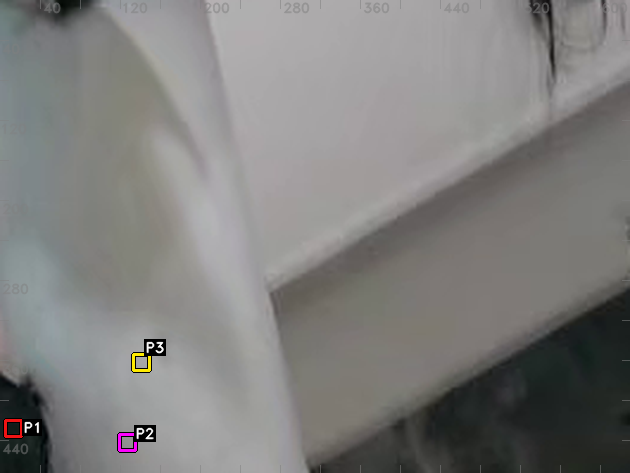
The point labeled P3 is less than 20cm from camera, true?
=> Yes.
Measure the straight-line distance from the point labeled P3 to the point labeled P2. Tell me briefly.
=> Roughly 0.9cm.
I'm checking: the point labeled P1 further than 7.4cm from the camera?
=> Yes.
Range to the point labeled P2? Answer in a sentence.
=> That's 10.2cm.
